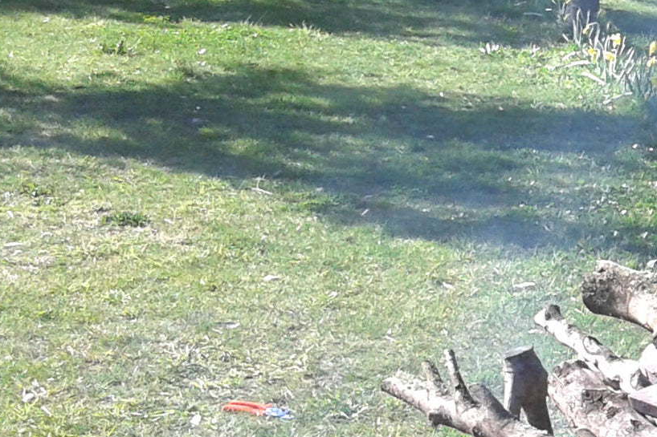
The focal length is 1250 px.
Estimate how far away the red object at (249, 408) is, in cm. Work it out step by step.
Edges: (223, 404), (269, 411)
True size ≈ 22.9 cm
Size in pixels = √((269 - 223)² + (411 - 404)²) = 47 px
Depth = focal length × true size / size in pixels = 1250 × 22.9 / 47 = 609.0 cm
